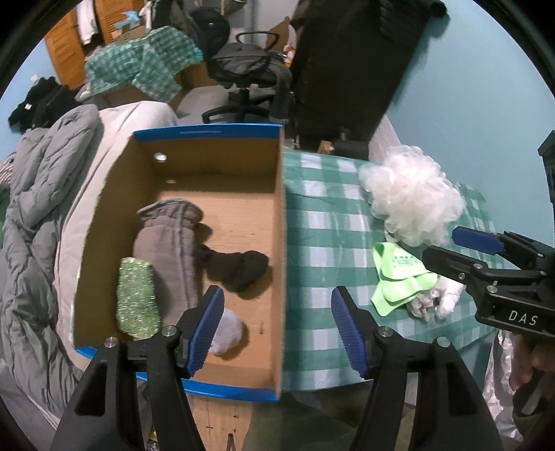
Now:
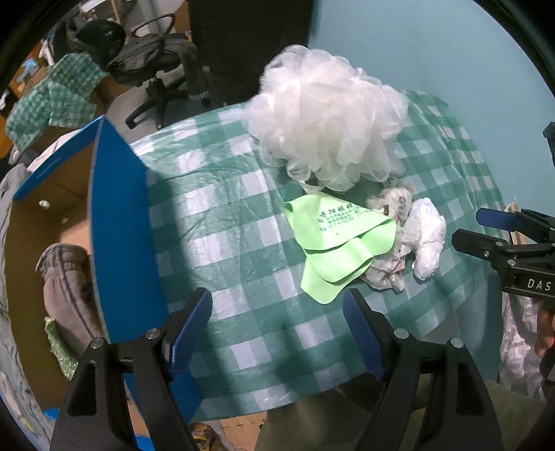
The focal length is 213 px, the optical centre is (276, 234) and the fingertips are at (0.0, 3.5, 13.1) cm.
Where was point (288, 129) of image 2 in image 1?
[397, 199]
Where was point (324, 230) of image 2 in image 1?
[395, 267]
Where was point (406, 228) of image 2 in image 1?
[440, 279]
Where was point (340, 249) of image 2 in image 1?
[402, 281]
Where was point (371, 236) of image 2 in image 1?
[422, 278]
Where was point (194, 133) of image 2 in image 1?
[318, 167]
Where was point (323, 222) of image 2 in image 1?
[395, 262]
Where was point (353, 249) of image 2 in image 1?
[410, 283]
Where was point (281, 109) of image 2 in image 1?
[398, 185]
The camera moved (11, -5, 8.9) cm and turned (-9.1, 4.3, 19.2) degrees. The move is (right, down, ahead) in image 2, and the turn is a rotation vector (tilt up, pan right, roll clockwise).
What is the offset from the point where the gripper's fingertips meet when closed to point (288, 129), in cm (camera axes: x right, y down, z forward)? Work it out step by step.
Same point in image 1: (397, 199)
Lens distortion: too large to triangulate
Depth ≈ 17.0 cm
Right of the camera ≈ 1.1 cm
Down from the camera ≈ -9.1 cm
From the fingertips = (right, down, depth) − fingertips = (1.1, -9.1, 17.0) − (0.0, 3.5, 13.1) = (1.1, -12.6, 3.9) cm
Between the fingers? no
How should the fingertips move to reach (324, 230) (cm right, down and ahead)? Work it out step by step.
Same point in image 1: (395, 267)
Lens distortion: too large to triangulate
Depth ≈ 20.7 cm
Right of the camera ≈ 4.8 cm
Down from the camera ≈ -0.3 cm
From the fingertips = (right, down, depth) − fingertips = (4.8, -0.3, 20.7) − (0.0, 3.5, 13.1) = (4.8, -3.8, 7.6) cm
Between the fingers? no
